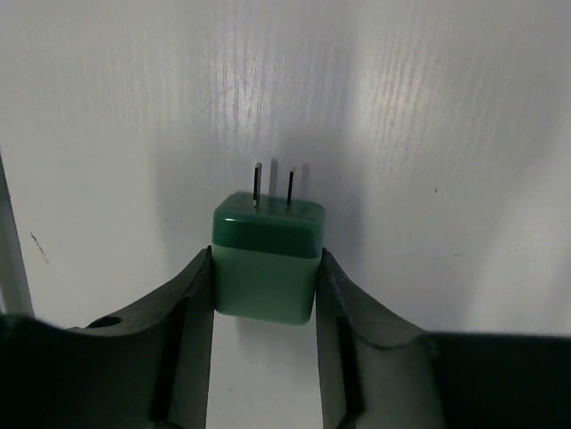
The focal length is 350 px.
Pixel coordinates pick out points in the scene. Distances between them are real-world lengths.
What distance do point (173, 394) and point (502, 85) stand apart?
0.139 meters

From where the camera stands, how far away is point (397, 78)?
127mm

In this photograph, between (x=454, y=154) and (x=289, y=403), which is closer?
(x=454, y=154)

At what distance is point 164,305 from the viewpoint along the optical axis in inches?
3.28

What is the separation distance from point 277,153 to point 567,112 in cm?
10.6

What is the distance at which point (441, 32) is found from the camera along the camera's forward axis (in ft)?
0.394

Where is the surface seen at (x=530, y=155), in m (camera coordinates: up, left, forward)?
(0.023, -0.092, 0.129)

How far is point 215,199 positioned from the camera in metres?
0.151

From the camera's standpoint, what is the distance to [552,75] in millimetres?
120

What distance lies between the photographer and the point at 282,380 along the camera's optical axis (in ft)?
0.588

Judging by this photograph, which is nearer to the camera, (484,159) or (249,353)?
(484,159)

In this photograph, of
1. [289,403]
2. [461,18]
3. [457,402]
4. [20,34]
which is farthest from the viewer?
[289,403]

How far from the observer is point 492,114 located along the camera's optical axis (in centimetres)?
12.6

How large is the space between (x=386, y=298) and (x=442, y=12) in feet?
0.371

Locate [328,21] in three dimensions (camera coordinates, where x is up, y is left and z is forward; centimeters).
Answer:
(7.0, -1.6, 12.3)

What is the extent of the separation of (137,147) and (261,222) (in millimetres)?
69

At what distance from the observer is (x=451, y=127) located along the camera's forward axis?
5.10 inches

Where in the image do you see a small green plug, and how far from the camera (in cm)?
[268, 232], 12.0 cm
